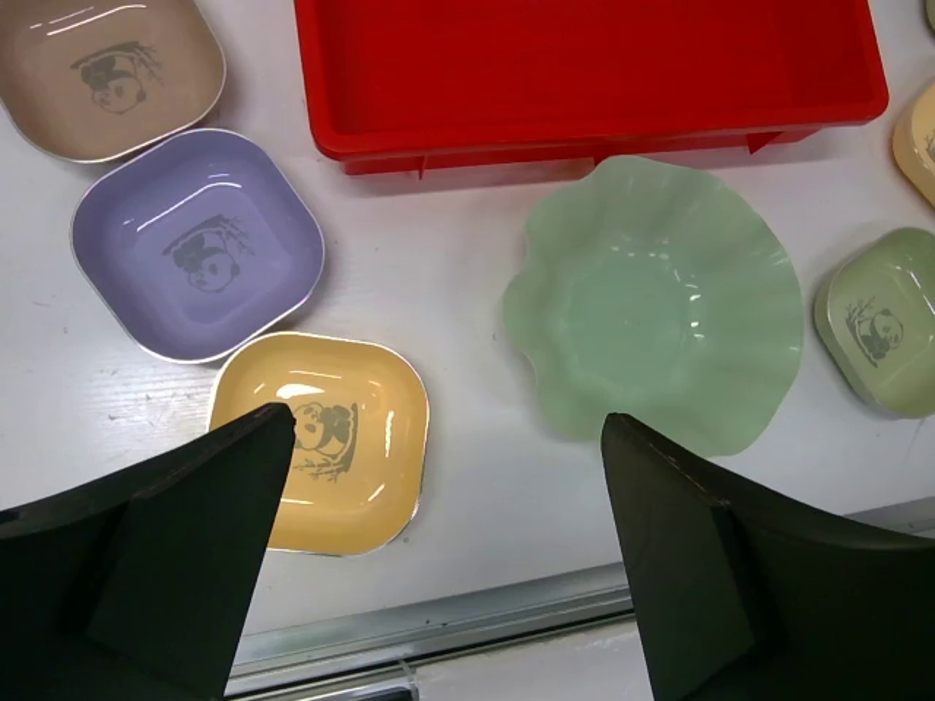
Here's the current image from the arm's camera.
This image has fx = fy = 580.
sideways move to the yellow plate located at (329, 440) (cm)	9.4 left
